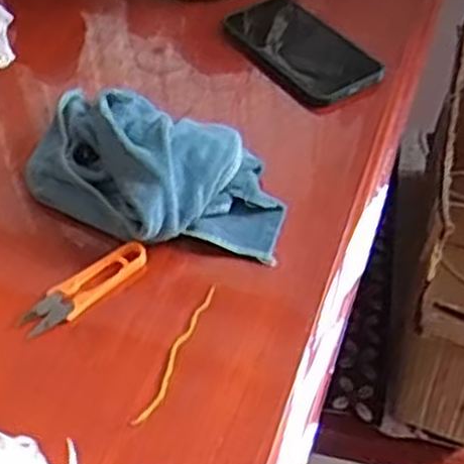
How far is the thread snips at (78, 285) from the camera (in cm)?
50.5
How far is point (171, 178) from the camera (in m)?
0.524
